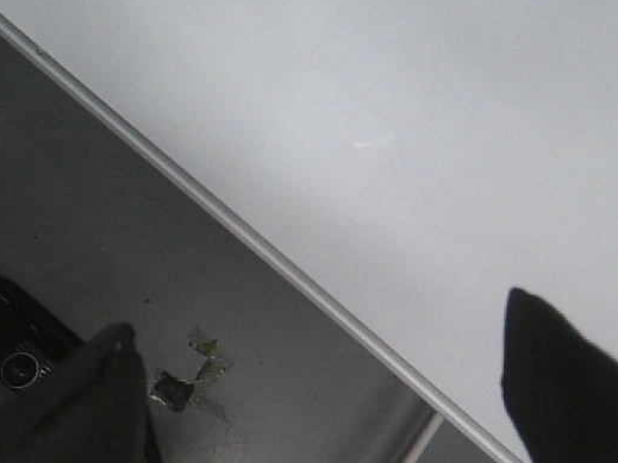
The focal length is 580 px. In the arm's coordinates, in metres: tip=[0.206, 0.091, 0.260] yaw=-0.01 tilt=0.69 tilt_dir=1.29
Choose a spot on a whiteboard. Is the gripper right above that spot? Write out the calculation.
Whiteboard: pixel (435, 120)
Spot straight below the gripper: (211, 383)
Offset right in the picture ≈ 0.101 m
Offset up in the picture ≈ 0.137 m
Picture right, in the arm's axes = (cos(yaw), sin(yaw)) = (cos(-0.01), sin(-0.01)) = (1.000, -0.010)
Picture up, in the arm's axes = (-sin(yaw), cos(yaw)) = (0.010, 1.000)
Move = offset right * picture right + offset up * picture up = 0.101 * (1.000, -0.010) + 0.137 * (0.010, 1.000) = (0.102, 0.136) m
Target = tip + move = (0.206, 0.091) + (0.102, 0.136) = (0.308, 0.227) m
Distance to move = sqrt(0.102^2 + 0.136^2) = 0.170 m
Lined up (within 0.02 m)? 0.170 >= 0.02, so no
